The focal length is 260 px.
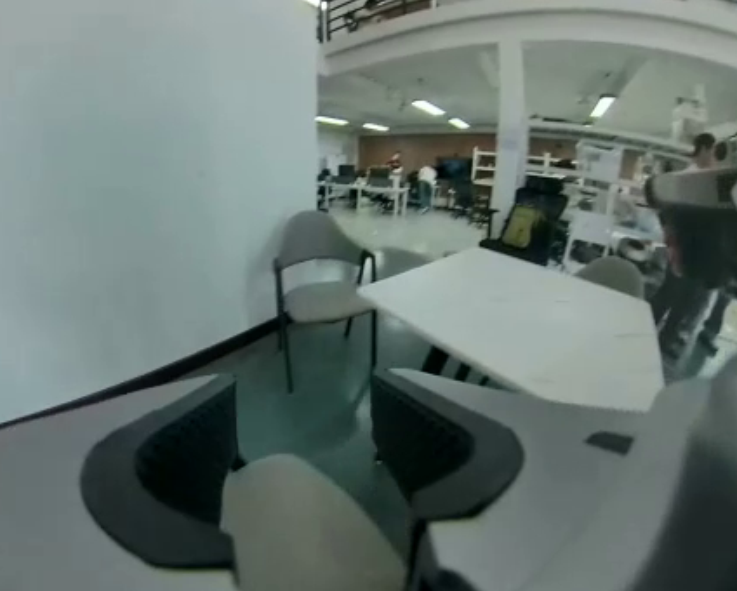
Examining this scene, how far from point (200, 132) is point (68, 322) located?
97.0cm

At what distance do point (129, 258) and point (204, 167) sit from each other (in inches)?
19.95

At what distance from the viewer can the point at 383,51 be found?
7.529ft

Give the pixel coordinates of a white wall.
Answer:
(51, 139)

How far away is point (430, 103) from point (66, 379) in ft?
19.014

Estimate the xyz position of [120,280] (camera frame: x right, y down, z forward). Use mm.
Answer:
(-959, -12, 744)

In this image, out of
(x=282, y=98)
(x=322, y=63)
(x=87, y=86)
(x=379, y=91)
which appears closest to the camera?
(x=87, y=86)

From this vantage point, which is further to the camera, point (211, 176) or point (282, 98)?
point (282, 98)

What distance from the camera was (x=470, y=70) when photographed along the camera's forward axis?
2.796 meters

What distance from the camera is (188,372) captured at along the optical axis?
1150 millimetres

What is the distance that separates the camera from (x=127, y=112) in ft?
1.718

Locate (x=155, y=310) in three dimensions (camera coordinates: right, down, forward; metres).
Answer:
(-0.912, 0.107, 0.915)

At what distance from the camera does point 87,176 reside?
501 mm

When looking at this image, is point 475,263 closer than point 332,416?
Yes

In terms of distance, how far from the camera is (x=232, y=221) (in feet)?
3.621

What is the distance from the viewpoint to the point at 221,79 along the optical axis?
765mm

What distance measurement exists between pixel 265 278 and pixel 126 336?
0.788 metres

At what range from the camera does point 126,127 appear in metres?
0.544
